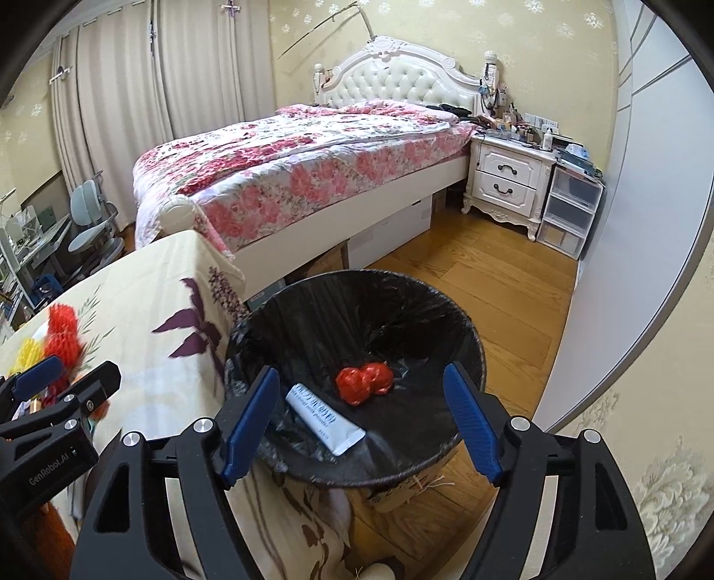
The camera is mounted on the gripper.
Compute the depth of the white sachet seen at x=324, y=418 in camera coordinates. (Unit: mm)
277
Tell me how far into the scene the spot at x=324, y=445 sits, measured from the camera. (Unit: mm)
256
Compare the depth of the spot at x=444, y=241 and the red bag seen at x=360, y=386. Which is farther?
spot at x=444, y=241
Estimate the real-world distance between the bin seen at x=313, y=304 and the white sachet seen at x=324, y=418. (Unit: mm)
150
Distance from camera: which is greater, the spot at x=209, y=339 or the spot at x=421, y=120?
spot at x=421, y=120
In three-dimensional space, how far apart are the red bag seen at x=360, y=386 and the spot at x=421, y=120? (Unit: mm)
1415
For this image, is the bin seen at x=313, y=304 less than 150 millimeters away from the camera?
no
